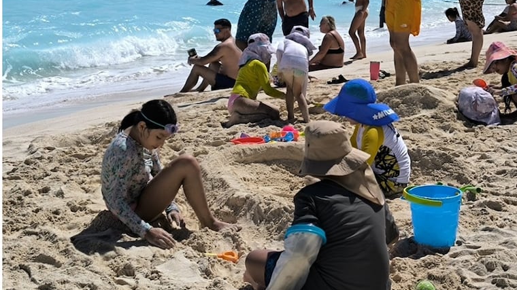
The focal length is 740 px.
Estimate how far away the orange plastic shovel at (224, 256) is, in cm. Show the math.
Edge pixels: (204, 253), (237, 261)
Physical span ≈ 16.8 cm
Span in the image = √((237 - 204)² + (261 - 253)²) = 34 px
Depth = focal length · physical span / span in the image = 740 · 16.8 / 34 = 365.6 cm
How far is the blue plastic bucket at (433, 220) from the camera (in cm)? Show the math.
Edge pixels: (433, 184), (433, 248)
Physical span ≈ 31.8 cm
Span in the image = 248 - 184 = 64 px
Depth = focal length · physical span / span in the image = 740 · 31.8 / 64 = 367.7 cm
